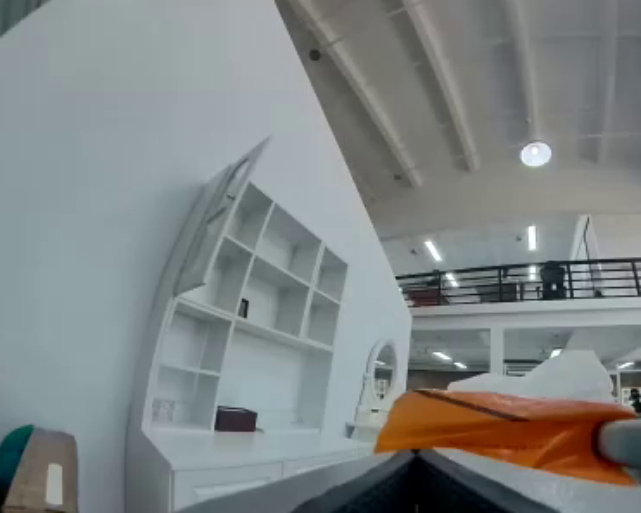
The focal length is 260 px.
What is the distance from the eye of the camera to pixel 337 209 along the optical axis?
7.630 ft

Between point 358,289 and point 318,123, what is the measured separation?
1.489 meters

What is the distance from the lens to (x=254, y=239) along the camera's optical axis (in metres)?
1.401

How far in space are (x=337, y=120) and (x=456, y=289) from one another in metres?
3.734

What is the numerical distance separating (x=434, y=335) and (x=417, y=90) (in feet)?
14.826

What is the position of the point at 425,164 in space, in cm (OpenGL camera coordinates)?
(194.0, 188.2, -489.4)

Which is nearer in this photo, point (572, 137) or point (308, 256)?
point (308, 256)

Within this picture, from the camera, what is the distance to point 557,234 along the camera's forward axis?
4.200 metres

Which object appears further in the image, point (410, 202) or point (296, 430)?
point (410, 202)

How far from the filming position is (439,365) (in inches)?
213.53

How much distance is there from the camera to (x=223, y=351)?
3.706 feet

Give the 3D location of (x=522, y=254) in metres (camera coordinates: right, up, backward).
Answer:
(4.525, 0.271, -4.864)

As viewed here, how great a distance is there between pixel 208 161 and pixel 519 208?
4901mm

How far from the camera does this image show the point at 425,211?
5.124 m

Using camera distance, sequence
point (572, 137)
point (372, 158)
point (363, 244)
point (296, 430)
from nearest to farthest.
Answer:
1. point (296, 430)
2. point (363, 244)
3. point (572, 137)
4. point (372, 158)

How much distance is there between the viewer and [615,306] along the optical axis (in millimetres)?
2353

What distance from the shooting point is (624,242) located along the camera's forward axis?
2791 millimetres
